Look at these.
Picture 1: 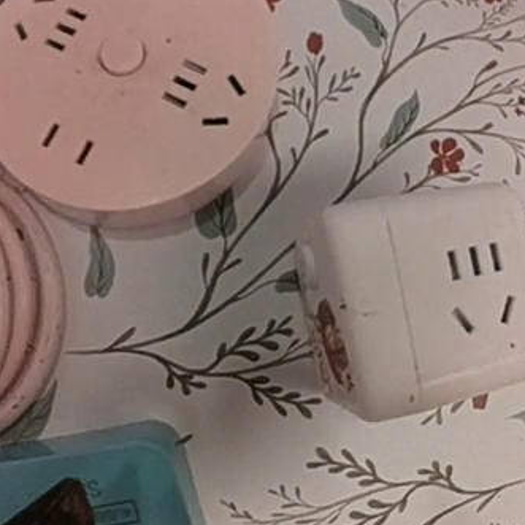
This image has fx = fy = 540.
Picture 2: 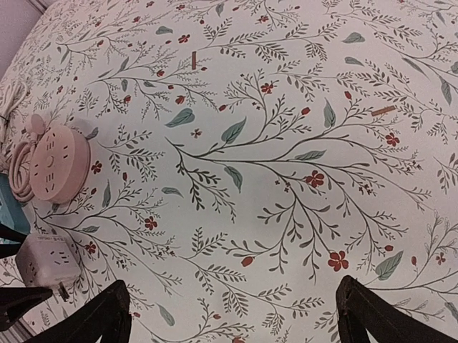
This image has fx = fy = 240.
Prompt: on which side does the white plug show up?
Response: left

